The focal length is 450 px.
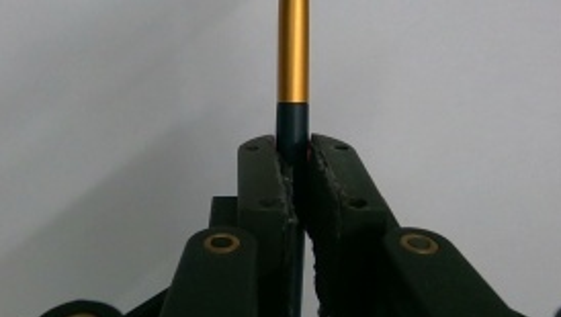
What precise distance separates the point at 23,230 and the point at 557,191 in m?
0.20

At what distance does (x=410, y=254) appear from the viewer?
0.07 m

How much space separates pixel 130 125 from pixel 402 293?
123 mm

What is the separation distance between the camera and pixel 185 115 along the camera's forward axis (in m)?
0.16

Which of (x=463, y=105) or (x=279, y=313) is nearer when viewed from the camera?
(x=279, y=313)

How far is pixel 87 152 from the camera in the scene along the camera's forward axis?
0.507 feet

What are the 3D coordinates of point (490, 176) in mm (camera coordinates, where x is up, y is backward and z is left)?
(-7, -177, -81)

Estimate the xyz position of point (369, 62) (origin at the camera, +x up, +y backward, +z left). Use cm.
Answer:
(3.8, -17.7, -3.5)

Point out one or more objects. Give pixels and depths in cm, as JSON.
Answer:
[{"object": "slim gold-banded brush", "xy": [291, 23], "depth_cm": 8.7}]

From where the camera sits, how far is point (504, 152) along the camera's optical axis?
180 millimetres

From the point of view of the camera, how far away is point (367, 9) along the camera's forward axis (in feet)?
0.59

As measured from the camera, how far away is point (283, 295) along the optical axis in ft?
0.26

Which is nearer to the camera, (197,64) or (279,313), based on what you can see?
(279,313)

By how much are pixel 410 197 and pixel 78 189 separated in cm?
12.1

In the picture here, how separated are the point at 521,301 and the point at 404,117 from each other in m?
0.08

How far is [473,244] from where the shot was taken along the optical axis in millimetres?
171

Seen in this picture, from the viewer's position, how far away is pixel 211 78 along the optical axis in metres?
0.17

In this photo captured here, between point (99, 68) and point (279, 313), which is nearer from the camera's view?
point (279, 313)
